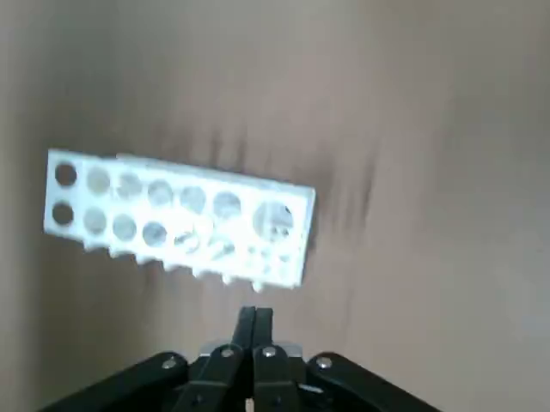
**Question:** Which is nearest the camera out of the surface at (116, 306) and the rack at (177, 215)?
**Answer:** Looking at the surface at (116, 306) and the rack at (177, 215), the camera sits closer to the rack at (177, 215).

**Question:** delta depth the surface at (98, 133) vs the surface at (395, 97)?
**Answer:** The range offset of the surface at (98, 133) beyond the surface at (395, 97) is 0.063 m.

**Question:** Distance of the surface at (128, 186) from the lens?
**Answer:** The distance from the camera to the surface at (128, 186) comes out to 0.266 m.

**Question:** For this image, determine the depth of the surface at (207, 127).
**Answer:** In this image, the depth of the surface at (207, 127) is roughly 0.347 m.

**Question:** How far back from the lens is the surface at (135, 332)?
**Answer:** From the lens, the surface at (135, 332) is about 0.391 m away.

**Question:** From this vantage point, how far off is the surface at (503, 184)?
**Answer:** The distance from the camera to the surface at (503, 184) comes out to 0.300 m.

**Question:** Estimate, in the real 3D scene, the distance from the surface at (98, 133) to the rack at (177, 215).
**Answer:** The segment joining the surface at (98, 133) and the rack at (177, 215) has a length of 0.191 m.

